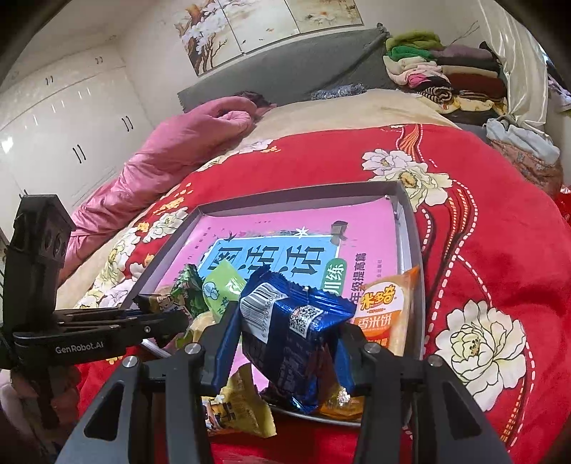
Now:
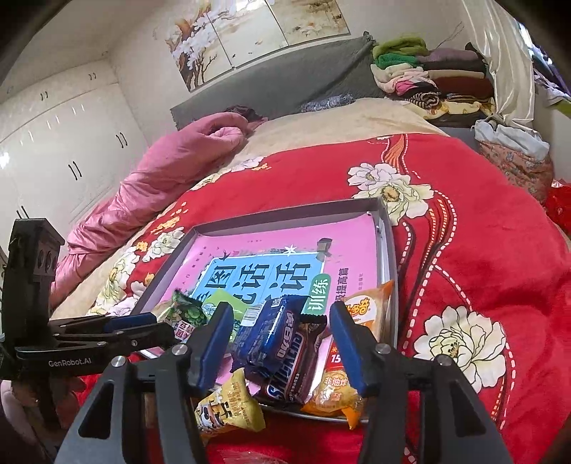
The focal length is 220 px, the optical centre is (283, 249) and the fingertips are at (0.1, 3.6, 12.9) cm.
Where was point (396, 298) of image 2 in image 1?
[422, 286]
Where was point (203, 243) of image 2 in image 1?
[207, 223]
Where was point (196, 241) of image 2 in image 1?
[200, 221]
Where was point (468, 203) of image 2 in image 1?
[486, 195]
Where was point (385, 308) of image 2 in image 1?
[411, 297]
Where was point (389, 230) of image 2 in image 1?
[410, 215]
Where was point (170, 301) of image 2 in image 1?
[172, 286]
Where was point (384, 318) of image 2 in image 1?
[410, 308]
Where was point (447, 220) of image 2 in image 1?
[468, 210]
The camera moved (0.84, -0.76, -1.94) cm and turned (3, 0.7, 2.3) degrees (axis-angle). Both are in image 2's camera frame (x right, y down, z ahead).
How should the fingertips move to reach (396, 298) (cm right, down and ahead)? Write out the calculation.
Same point in image 1: (422, 286)
Lens distortion: too large to triangulate
Depth: about 13.6 cm
Right of the camera: about 7.9 cm
Down from the camera: about 3.4 cm
From the fingertips = (right, down, depth) - fingertips = (7.9, 3.4, 13.6) - (0.1, 3.6, 12.9) = (7.8, -0.2, 0.7) cm
If I closed now, would that point be between the fingertips? no
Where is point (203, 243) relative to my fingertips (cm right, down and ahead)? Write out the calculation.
Same point in image 1: (207, 223)
Lens distortion: small
Corrected for the turn = (207, 223) rotated by (-3, -0.7, -2.3) degrees = (204, 238)
Disparity in y = 238 - 243 = -5 px, too small to triangulate
Depth: about 34.6 cm
Right of the camera: about -13.1 cm
Down from the camera: about -1.1 cm
From the fingertips = (right, down, depth) - fingertips = (-13.1, -1.1, 34.6) - (0.1, 3.6, 12.9) = (-13.2, -4.7, 21.7) cm
If I closed now, would that point be between the fingertips? no
